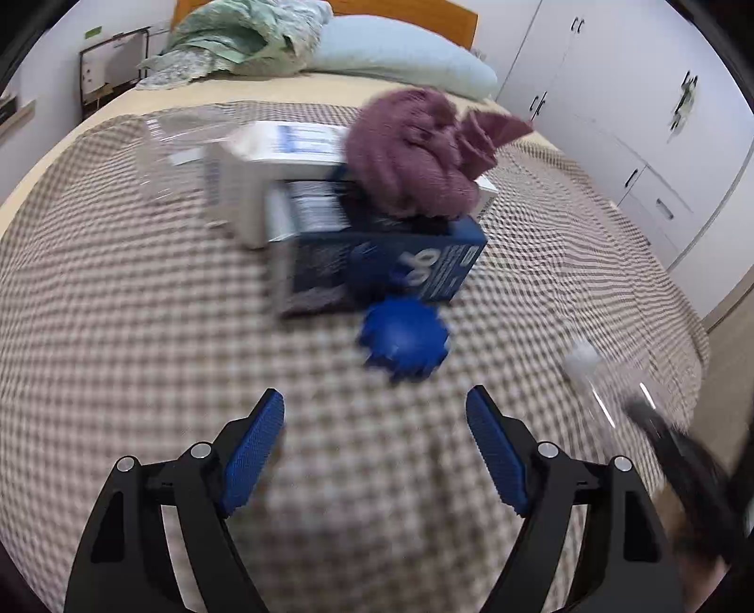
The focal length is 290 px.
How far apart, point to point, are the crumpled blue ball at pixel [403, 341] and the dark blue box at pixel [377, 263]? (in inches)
1.7 in.
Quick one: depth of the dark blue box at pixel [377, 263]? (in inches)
5.9 in.
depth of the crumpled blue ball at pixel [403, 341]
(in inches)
6.0 in.
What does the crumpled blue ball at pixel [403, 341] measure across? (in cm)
5.2 cm.
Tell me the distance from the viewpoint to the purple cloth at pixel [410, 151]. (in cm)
11.3 cm.
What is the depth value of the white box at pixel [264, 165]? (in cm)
13.2 cm.
